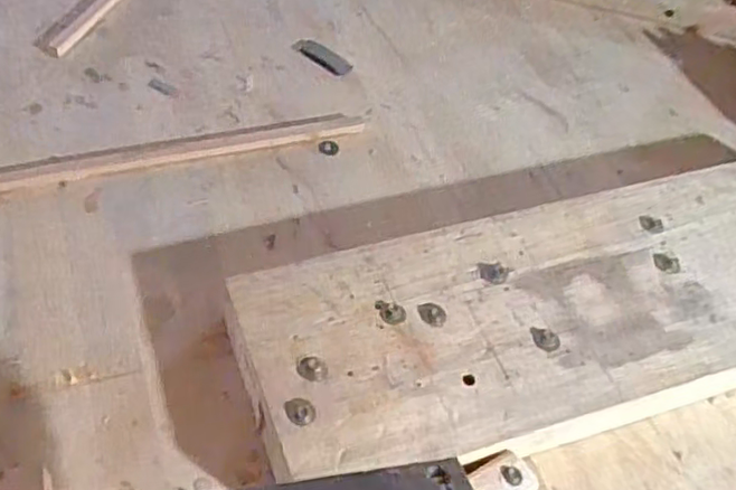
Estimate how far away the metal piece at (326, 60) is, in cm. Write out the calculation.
Opposite edges: (298, 41), (349, 73)
Physical size ~ 6.6 cm
Apparent size = sqrt((349 - 298)**2 + (73 - 41)**2) = 60 px
Focal length ~ 700 px
Distance = focal length * physical size / apparent size = 700 * 6.6 / 60 = 77.0 cm
